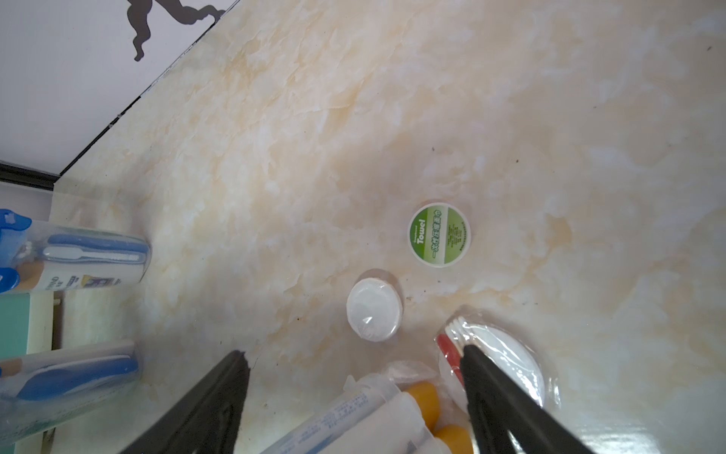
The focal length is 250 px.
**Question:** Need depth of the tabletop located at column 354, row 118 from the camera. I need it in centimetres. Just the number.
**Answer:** 26.4

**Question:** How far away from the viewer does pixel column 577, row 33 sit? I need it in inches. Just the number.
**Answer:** 7.4

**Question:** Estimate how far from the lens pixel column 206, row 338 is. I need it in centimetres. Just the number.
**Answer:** 29.8

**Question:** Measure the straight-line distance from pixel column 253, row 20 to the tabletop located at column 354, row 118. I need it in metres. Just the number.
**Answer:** 0.256

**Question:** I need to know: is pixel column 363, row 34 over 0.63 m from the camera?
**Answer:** No.

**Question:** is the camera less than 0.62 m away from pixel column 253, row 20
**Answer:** Yes.

